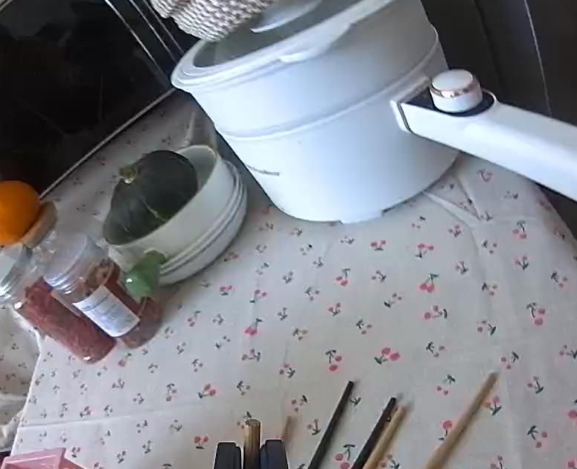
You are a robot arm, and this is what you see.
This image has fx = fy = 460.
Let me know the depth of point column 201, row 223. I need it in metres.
0.433 m from the camera.

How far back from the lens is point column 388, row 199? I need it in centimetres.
I'd estimate 38.7 cm.

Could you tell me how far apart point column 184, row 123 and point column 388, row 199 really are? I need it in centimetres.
~36.7 cm

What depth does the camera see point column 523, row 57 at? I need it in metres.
Approximately 0.402 m.

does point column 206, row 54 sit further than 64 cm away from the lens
no

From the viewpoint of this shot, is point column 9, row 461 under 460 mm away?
yes

